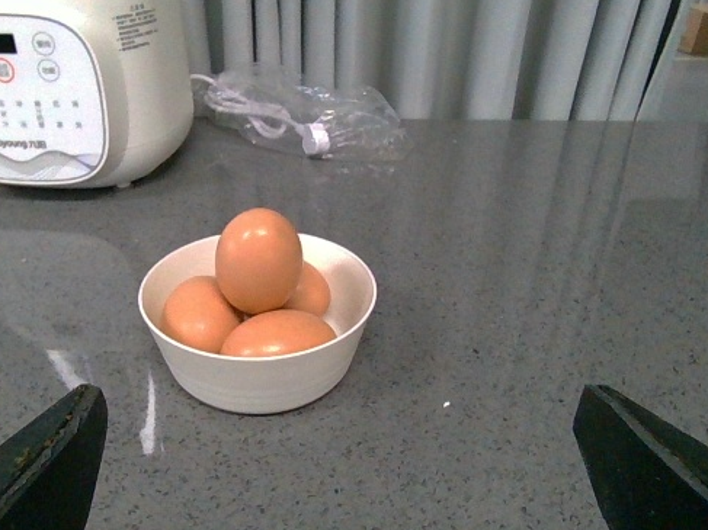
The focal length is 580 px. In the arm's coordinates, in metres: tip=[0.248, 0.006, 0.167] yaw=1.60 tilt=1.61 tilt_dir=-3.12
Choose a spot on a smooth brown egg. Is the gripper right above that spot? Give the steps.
Smooth brown egg: pixel (258, 257)
Spot straight below the gripper: below the image
Error right in the image ≈ -0.020 m
Error up in the image ≈ 0.161 m
Image right, in the arm's axes = (cos(yaw), sin(yaw)) = (cos(1.60), sin(1.60)) = (-0.029, 1.000)
Image up, in the arm's axes = (-sin(yaw), cos(yaw)) = (-1.000, -0.029)
Move = error right × image right + error up × image up = -0.020 × (-0.029, 1.000) + 0.161 × (-1.000, -0.029) = (-0.160, -0.025) m
Goal = tip + move = (0.248, 0.006) + (-0.160, -0.025) = (0.088, -0.019) m
Length of the move = √((-0.160)² + (-0.025)²) = 0.162 m
Lined up (within 0.02 m)? 0.162 ≥ 0.02, so no
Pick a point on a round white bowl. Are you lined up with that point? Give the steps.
Round white bowl: pixel (255, 384)
Spot straight below the gripper: below the image
Error right in the image ≈ -0.022 m
Error up in the image ≈ 0.125 m
Image right, in the arm's axes = (cos(yaw), sin(yaw)) = (cos(1.60), sin(1.60)) = (-0.029, 1.000)
Image up, in the arm's axes = (-sin(yaw), cos(yaw)) = (-1.000, -0.029)
Move = error right × image right + error up × image up = -0.022 × (-0.029, 1.000) + 0.125 × (-1.000, -0.029) = (-0.124, -0.026) m
Goal = tip + move = (0.248, 0.006) + (-0.124, -0.026) = (0.124, -0.020) m
Length of the move = √((-0.124)² + (-0.026)²) = 0.127 m
Lined up (within 0.02 m)? 0.127 ≥ 0.02, so no
